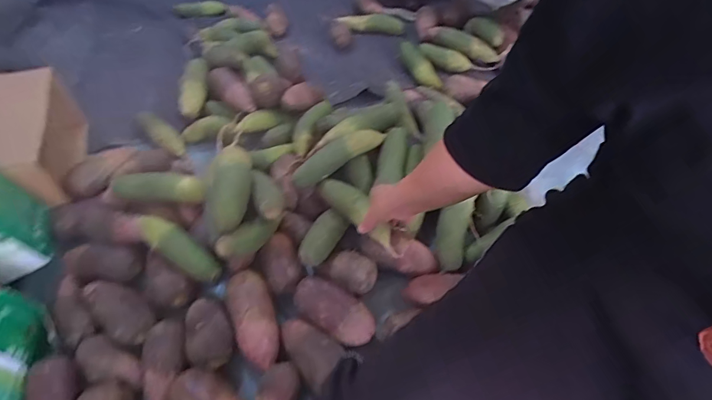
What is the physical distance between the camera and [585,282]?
0.333 m

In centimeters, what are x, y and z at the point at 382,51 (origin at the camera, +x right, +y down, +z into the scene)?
(8.6, -49.0, 133.1)

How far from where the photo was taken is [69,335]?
0.686 meters

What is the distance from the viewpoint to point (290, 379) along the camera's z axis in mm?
597

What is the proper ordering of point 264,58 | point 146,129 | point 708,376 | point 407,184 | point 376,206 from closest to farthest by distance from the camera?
point 708,376, point 407,184, point 376,206, point 146,129, point 264,58

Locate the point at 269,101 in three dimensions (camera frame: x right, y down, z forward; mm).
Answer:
(-214, -245, 1001)

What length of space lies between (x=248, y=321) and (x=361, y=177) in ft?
1.151

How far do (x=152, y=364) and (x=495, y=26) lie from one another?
1199mm

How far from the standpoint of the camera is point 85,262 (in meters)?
0.749

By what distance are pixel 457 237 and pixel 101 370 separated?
2.030 feet

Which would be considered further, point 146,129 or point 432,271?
point 146,129

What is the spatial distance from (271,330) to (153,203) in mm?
380

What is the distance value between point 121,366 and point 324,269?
0.349m

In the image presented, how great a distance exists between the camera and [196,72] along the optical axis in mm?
1088

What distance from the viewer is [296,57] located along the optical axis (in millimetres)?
1249

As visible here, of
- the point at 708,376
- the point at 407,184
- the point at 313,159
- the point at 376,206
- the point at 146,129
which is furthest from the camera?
the point at 146,129

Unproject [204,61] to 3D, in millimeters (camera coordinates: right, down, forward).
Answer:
(-400, -365, 1068)

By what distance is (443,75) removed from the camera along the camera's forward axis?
1.139m

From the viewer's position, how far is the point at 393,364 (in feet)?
0.919

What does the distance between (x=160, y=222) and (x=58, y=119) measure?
70.0cm

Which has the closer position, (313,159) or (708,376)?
(708,376)

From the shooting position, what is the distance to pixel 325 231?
2.409 feet
